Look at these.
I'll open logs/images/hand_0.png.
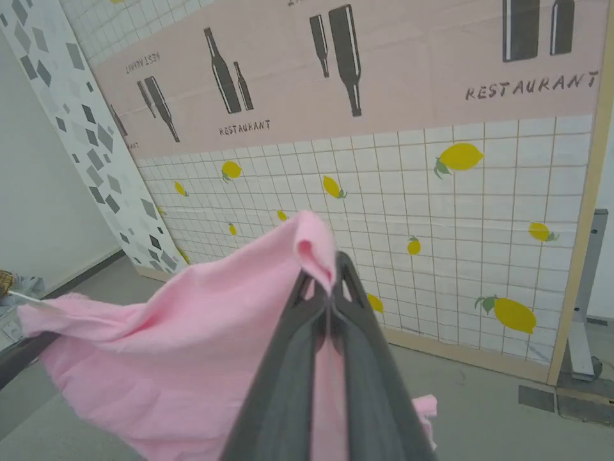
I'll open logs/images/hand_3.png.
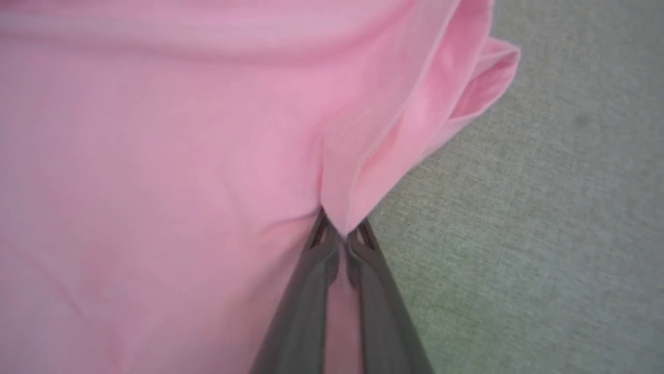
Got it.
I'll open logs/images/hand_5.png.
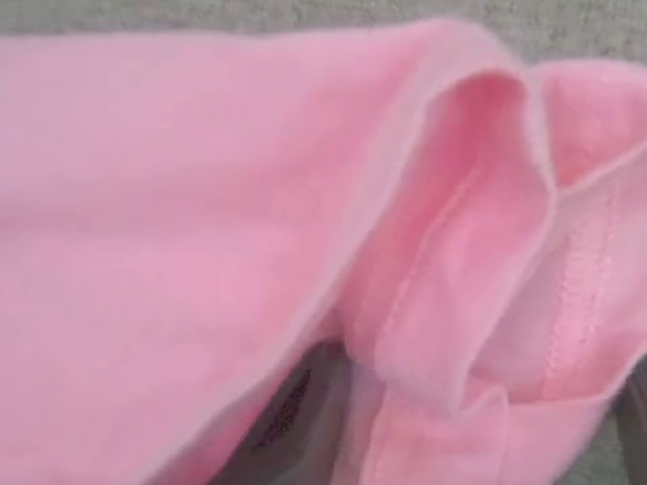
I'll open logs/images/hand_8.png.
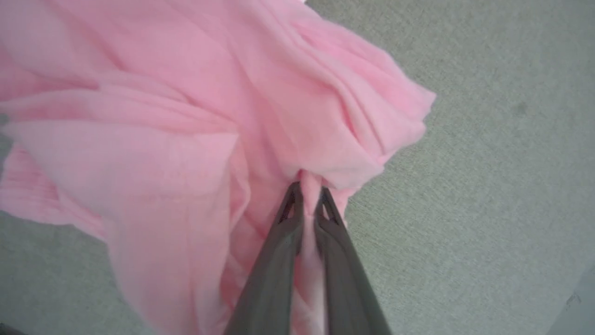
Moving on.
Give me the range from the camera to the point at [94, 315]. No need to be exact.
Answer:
12 centimetres
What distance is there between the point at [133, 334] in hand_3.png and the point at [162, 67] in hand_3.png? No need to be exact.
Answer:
11 centimetres
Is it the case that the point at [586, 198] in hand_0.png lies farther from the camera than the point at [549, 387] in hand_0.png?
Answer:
no
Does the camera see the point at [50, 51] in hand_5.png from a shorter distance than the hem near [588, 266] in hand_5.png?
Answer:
no
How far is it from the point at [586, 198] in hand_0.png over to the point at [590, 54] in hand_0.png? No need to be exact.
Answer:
19 centimetres
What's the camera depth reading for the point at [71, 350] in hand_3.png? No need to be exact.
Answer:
9 centimetres
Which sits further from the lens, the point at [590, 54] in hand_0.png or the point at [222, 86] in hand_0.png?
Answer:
the point at [222, 86] in hand_0.png
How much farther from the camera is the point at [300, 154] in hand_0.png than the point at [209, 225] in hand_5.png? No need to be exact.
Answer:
56 centimetres
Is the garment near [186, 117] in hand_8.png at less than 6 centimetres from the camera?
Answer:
no
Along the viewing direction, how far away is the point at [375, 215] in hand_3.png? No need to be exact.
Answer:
10 centimetres
